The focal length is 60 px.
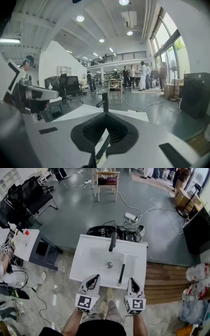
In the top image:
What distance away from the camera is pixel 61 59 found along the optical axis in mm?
3150

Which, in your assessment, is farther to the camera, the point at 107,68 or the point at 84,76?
the point at 107,68

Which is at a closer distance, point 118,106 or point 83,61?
point 118,106

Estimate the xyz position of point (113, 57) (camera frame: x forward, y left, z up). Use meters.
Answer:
(6.111, -0.927, 3.164)

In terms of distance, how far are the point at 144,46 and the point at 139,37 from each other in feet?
3.894

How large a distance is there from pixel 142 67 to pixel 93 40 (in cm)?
687.6

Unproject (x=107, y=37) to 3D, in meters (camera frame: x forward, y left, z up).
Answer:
(5.617, -0.203, 5.581)

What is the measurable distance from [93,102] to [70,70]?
3.436 meters

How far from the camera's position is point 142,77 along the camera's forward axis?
9.140 ft

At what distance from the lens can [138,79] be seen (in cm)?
369.6

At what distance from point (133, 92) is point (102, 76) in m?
4.751

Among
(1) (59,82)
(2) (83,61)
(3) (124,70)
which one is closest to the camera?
(1) (59,82)

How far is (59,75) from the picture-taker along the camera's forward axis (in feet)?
9.949

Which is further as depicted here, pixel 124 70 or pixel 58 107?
pixel 124 70

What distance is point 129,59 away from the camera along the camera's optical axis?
5136 mm

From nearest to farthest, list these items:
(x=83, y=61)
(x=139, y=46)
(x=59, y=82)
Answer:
1. (x=59, y=82)
2. (x=139, y=46)
3. (x=83, y=61)

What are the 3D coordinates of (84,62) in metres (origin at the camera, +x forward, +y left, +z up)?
(7.304, 2.842, 2.977)

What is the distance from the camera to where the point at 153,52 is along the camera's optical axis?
3.396 metres

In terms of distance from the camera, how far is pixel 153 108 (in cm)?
104.7

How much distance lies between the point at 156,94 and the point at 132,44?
567.9 centimetres

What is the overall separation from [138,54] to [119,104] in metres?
5.798

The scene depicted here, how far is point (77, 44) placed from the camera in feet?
20.470

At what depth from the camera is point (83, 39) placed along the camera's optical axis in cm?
547.7
